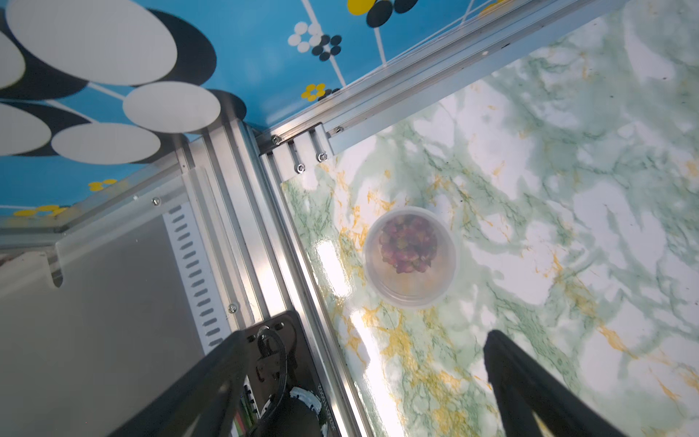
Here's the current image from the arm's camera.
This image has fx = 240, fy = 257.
How far does the camera sit from the spot at x=305, y=224?
0.281 meters

I need to know which is nearer the camera, the spot at x=378, y=284 or the spot at x=326, y=116.
the spot at x=378, y=284

What's the distance from my viewpoint to the spot at x=166, y=227?
0.295 meters

Estimate the distance between the camera and the spot at x=81, y=366.
0.304 meters

What's the spatial distance between the spot at x=326, y=116 and the spot at x=166, y=227?
0.230 meters

how far away is the spot at x=438, y=183 from the camera in this shot
0.260 meters

